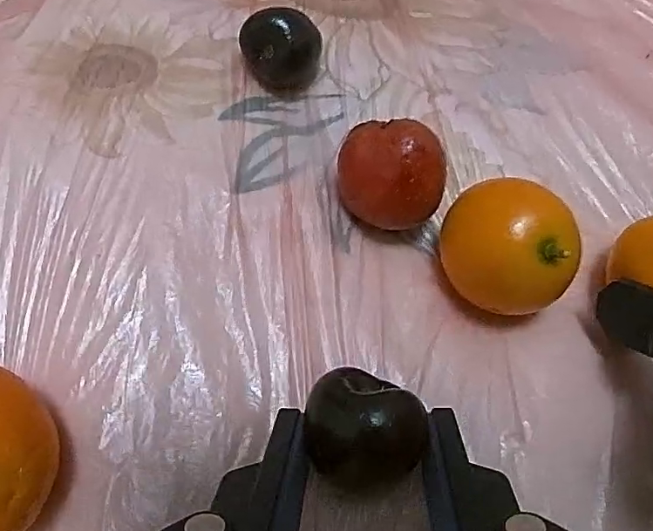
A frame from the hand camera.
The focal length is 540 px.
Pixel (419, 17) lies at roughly 207 millimeters from the camera.
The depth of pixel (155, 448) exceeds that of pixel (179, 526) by 46 millimeters.
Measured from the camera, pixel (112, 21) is 181 millimeters away.
